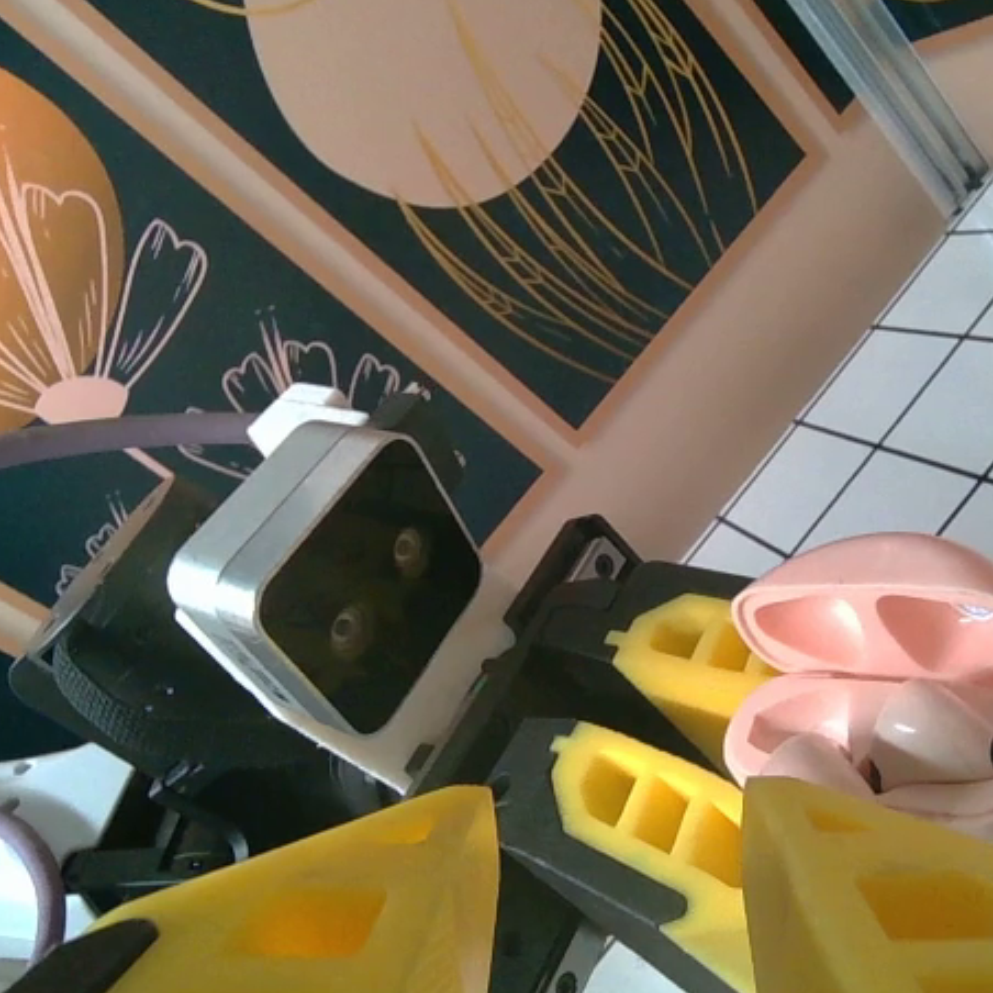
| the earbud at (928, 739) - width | 1.6 centimeters |
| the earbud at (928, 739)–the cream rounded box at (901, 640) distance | 1.4 centimeters |
